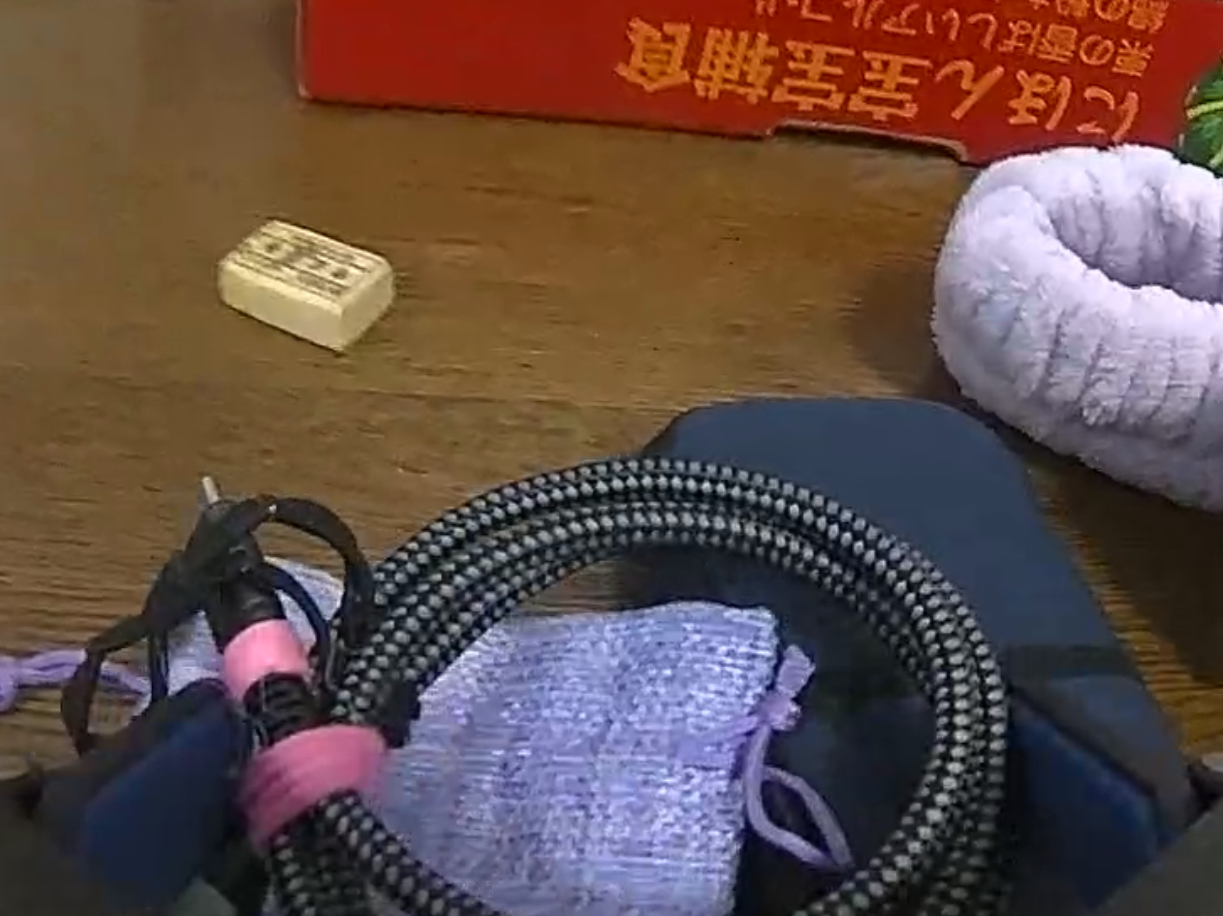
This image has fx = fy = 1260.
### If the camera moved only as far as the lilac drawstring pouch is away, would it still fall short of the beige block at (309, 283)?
Yes.

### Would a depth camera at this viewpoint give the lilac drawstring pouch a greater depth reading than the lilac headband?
No.

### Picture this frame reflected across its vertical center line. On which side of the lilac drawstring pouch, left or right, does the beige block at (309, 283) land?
Right.

